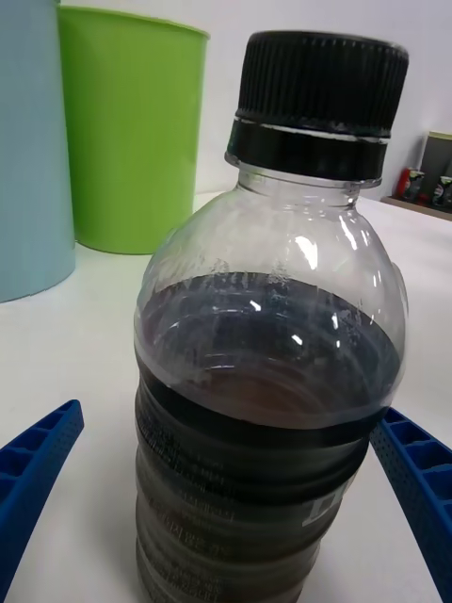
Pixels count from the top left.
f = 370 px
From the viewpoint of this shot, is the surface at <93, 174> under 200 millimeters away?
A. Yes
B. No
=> B.
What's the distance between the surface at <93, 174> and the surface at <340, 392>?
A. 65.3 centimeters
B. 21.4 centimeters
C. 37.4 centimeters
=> C.
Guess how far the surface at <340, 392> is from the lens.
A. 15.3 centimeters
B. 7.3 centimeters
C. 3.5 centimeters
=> B.
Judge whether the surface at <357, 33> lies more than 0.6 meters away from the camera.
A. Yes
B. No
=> A.
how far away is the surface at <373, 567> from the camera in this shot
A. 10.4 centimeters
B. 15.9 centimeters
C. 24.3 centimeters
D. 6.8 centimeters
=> B.
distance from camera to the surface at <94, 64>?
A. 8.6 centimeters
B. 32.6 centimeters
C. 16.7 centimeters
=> B.
